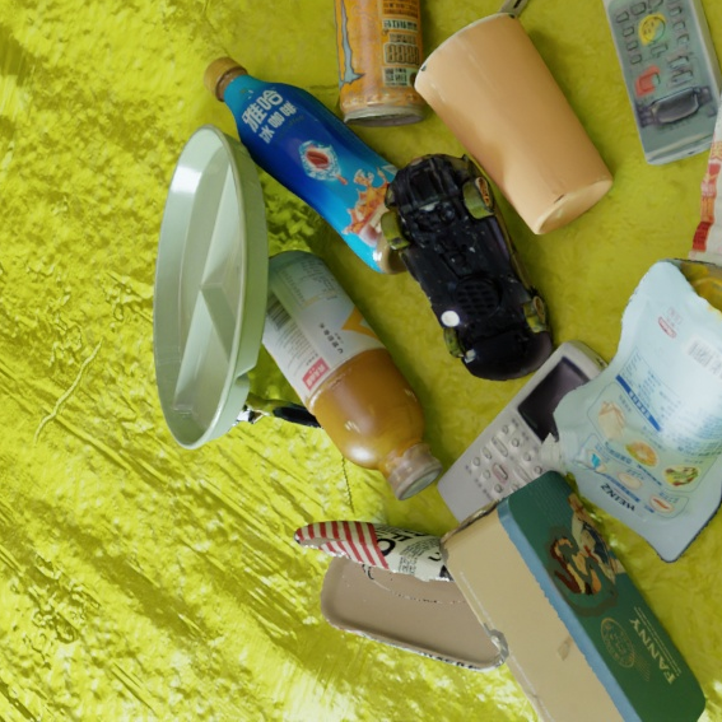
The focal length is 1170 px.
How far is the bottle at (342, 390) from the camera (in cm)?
80.1
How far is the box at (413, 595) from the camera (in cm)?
77.3
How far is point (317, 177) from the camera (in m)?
0.78
